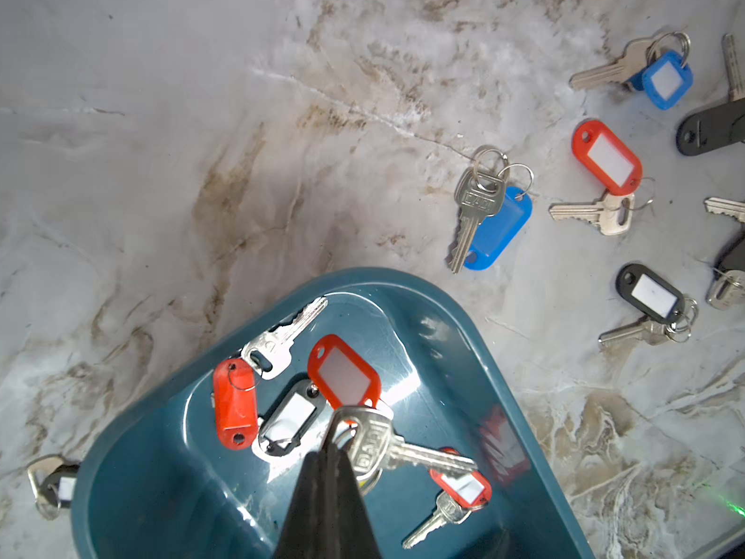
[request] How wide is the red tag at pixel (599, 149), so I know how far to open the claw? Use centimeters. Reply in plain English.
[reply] The red tag at pixel (599, 149) measures 2.2cm across.
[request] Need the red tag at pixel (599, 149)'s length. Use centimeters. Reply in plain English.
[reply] Based on the photo, the length of the red tag at pixel (599, 149) is estimated at 4.9cm.
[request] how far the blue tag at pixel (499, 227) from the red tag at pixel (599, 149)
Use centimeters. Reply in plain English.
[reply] Between the blue tag at pixel (499, 227) and the red tag at pixel (599, 149), the distance is 6.8cm.
